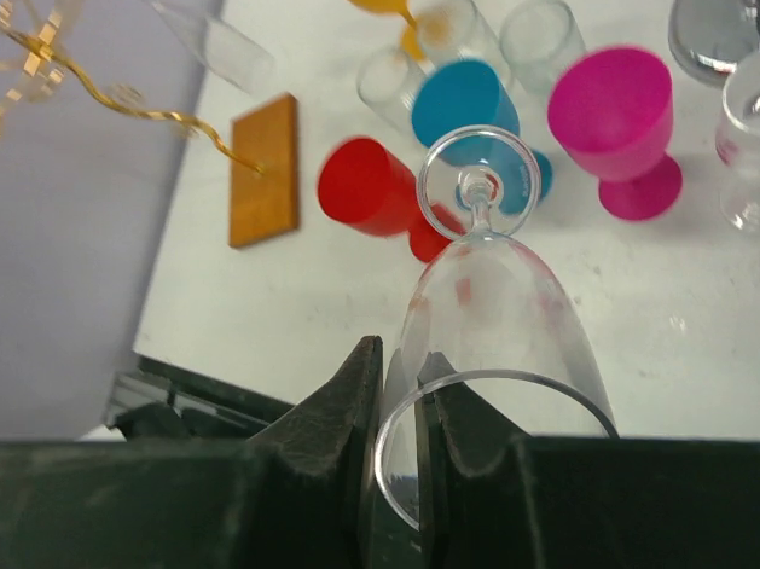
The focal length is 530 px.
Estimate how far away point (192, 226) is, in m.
0.85
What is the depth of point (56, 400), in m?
0.79
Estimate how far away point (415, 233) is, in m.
0.61
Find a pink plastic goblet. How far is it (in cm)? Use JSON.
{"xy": [609, 106], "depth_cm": 38.4}
